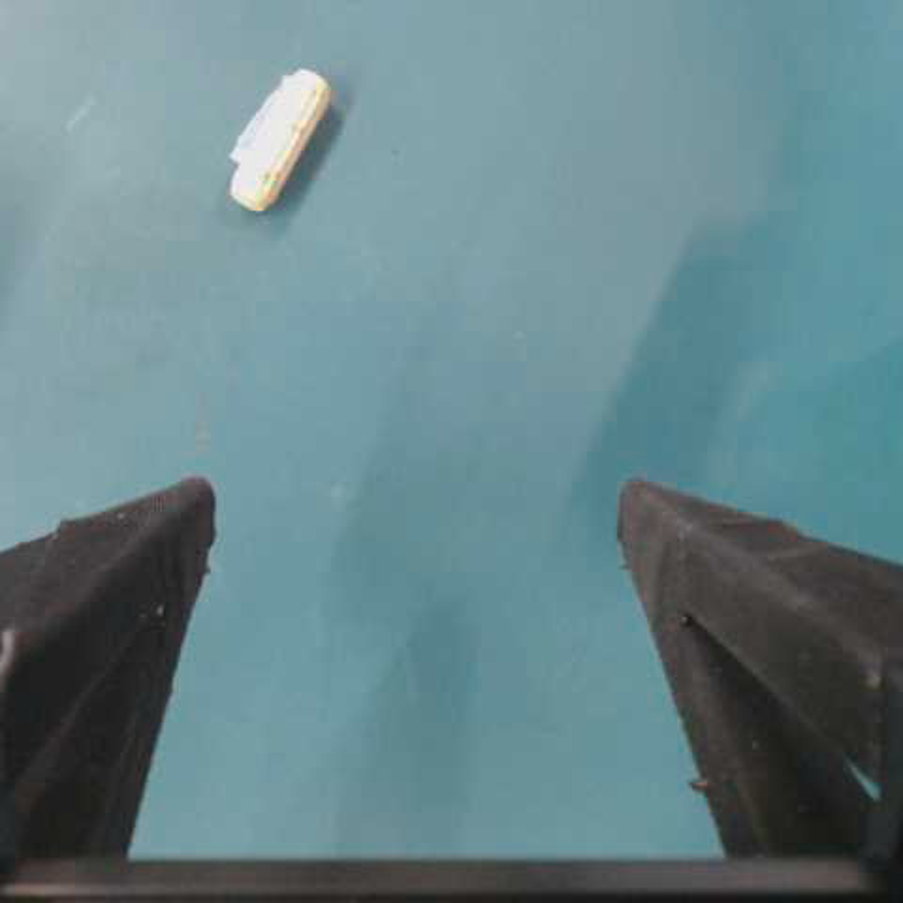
Query: Whats the length of the rod at 277,140
Report lengths in cm. Answer in JSON.
Result: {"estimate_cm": 2.5}
